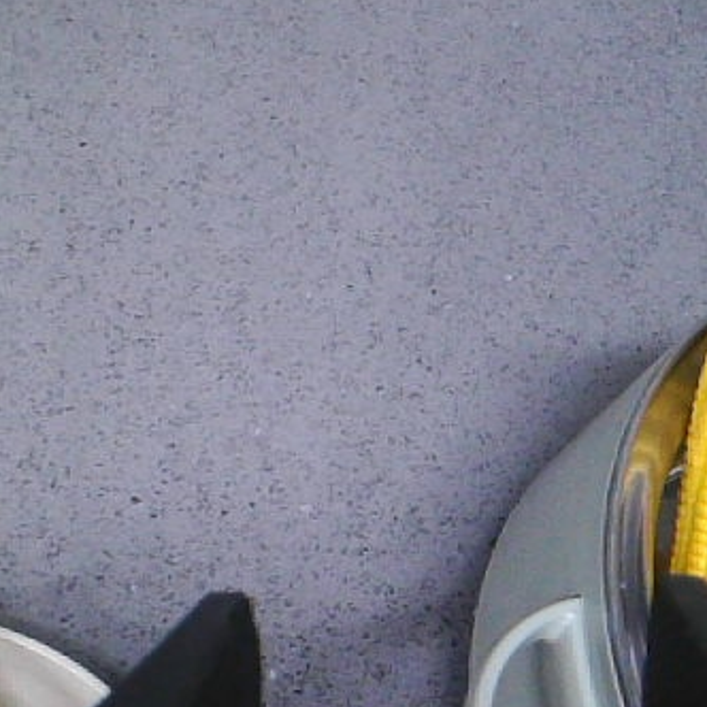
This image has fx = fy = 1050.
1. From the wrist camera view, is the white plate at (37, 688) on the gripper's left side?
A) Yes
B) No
A
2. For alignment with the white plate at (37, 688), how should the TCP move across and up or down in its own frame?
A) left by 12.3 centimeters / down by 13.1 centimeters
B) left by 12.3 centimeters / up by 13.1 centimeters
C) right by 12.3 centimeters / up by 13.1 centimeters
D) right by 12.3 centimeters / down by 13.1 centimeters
A
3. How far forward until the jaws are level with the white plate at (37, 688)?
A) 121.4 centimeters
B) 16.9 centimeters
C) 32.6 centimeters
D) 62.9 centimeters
B
